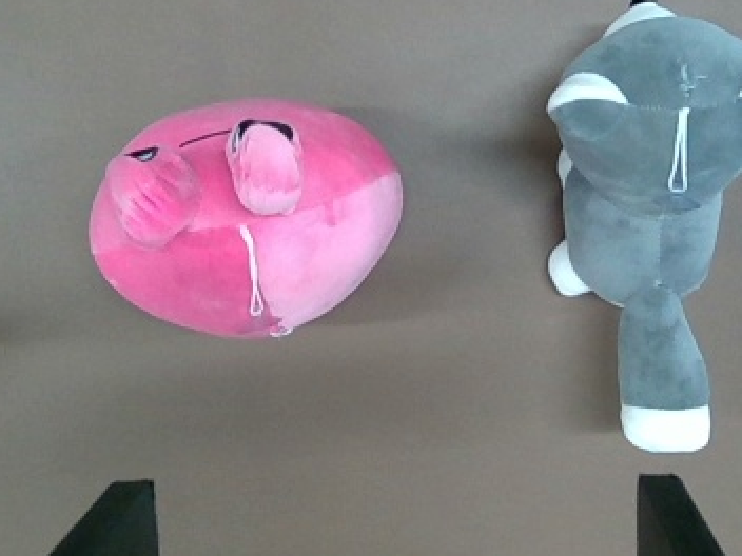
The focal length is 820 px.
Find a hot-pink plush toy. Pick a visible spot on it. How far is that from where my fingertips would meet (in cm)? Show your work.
Where the fingertips would meet: at (398, 491), depth ≈ 16.4 cm
Hot-pink plush toy: at (243, 213), depth ≈ 42.9 cm
Forward = object depth - fingertip depth = 42.9 - 16.4 = 26.5 cm
Right of the fingertips ≈ -9.9 cm
Down from the fingertips ≈ -5.0 cm
Distance = √(forward² + right² + down²) = √(26.5² + (-9.9)² + (-5.0)²) = 28.7 cm
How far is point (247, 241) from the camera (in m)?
0.436
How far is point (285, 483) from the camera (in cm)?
59.7
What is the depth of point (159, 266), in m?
0.451
